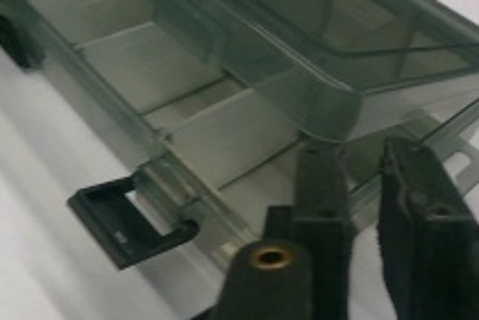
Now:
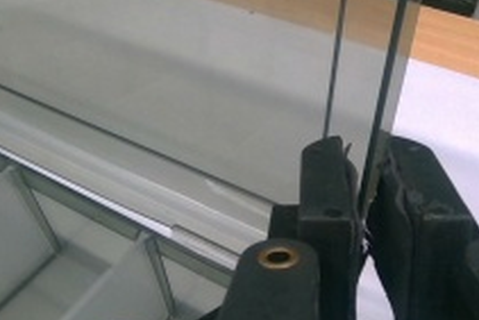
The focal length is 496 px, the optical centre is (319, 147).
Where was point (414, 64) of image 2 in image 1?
out of view
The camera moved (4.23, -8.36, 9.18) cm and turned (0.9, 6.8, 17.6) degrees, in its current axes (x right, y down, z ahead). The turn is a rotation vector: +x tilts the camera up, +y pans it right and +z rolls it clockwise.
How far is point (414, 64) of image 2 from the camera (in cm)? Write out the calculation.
In image 1: out of view, so can't triangulate
Estimated depth ~ 25.8 cm
